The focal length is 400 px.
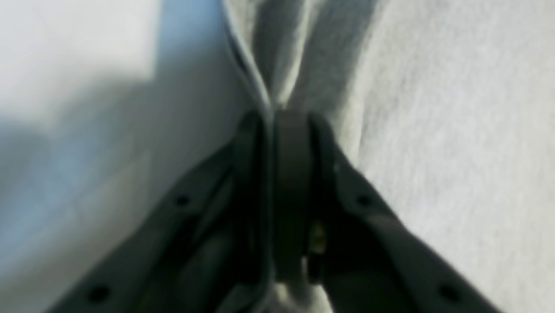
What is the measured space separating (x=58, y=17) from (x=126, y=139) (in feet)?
0.11

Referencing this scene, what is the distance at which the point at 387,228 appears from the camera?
0.08 metres

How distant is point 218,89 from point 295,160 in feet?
0.14

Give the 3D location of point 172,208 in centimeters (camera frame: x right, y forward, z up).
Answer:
(-2.1, 8.1, -1.0)

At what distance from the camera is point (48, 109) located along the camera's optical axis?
0.320 feet

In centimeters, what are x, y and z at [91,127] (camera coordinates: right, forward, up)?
(-4.9, 10.5, 0.8)

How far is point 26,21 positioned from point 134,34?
0.03 metres

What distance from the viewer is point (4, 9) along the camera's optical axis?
3.48 inches

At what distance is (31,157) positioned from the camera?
9.6 centimetres

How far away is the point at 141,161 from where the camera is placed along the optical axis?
0.12 meters

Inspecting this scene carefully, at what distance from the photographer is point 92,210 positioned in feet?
0.35

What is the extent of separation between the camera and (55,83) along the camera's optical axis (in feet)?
0.32

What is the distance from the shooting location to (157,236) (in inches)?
2.87

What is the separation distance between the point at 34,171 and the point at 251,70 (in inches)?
2.45

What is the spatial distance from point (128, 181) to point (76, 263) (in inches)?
0.99

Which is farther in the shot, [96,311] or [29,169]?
[29,169]

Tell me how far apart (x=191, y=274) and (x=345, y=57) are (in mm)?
95

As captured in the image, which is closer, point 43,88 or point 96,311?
point 96,311

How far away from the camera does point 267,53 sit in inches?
4.90

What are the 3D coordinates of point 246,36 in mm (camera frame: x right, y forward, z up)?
(-9, 122, 36)
